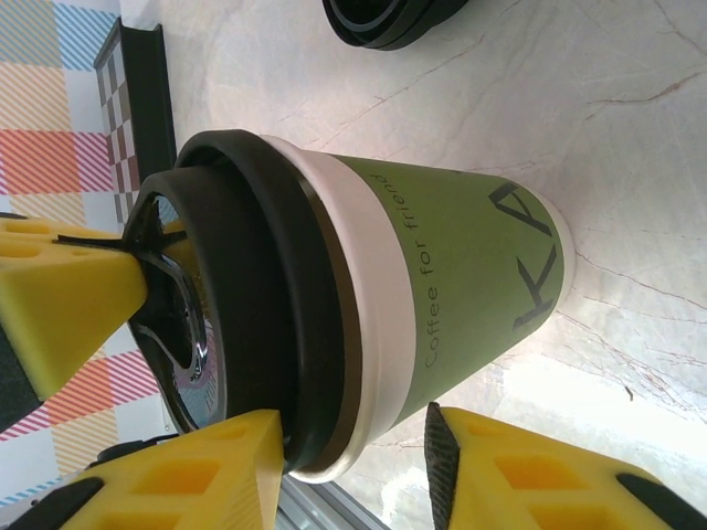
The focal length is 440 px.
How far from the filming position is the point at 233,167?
101mm

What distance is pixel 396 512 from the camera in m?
0.26

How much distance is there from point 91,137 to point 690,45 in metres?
0.72

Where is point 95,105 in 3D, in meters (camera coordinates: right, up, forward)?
(-0.378, 0.241, 0.643)

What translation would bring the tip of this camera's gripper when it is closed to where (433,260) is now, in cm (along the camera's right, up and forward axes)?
(1.8, 3.7, 0.8)

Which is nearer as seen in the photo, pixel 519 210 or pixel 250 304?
pixel 250 304

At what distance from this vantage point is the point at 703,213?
125 millimetres

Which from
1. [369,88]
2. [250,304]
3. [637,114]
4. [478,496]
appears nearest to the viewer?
[478,496]

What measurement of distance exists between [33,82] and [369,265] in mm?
720

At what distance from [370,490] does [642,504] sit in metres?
0.26

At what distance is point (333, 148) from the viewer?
0.851 feet

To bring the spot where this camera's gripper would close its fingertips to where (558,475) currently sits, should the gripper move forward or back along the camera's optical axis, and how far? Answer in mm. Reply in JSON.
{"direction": "back", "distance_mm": 27}

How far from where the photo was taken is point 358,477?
0.956 ft

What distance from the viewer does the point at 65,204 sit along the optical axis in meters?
0.63

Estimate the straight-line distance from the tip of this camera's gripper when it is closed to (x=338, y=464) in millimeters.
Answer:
10

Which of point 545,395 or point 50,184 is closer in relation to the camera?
point 545,395

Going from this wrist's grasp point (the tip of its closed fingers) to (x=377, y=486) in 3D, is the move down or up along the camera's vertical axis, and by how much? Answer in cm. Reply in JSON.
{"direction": "down", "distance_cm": 10.5}

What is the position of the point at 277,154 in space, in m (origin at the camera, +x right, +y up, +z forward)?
(-0.016, 0.025, 0.097)

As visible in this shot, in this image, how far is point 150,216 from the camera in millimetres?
113

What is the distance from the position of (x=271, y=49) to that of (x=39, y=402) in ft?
0.89

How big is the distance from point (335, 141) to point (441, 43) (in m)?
0.09

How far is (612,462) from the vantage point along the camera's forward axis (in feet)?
0.21

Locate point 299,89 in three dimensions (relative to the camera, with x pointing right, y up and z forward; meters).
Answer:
(-0.031, 0.114, 0.279)

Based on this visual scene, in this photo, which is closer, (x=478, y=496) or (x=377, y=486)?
(x=478, y=496)

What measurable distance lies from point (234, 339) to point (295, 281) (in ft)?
0.05

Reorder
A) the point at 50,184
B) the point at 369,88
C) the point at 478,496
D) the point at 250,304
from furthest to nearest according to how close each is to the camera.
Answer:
the point at 50,184, the point at 369,88, the point at 250,304, the point at 478,496

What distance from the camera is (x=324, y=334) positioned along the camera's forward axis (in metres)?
0.08
